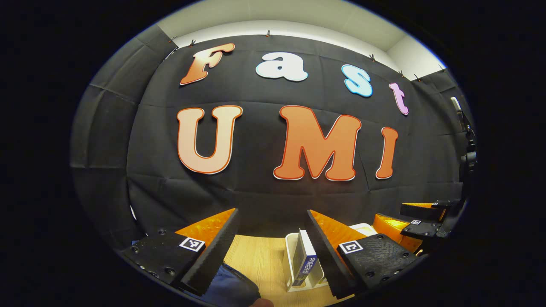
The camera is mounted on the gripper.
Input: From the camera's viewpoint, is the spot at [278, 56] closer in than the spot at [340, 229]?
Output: no
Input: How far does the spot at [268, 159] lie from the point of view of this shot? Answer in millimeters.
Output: around 516 mm
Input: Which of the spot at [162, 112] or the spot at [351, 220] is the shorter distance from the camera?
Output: the spot at [162, 112]
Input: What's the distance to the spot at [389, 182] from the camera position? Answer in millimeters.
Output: around 512 mm
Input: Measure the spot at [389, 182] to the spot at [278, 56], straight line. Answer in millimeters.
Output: around 901 mm
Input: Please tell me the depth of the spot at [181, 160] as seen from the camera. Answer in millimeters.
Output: around 495 mm
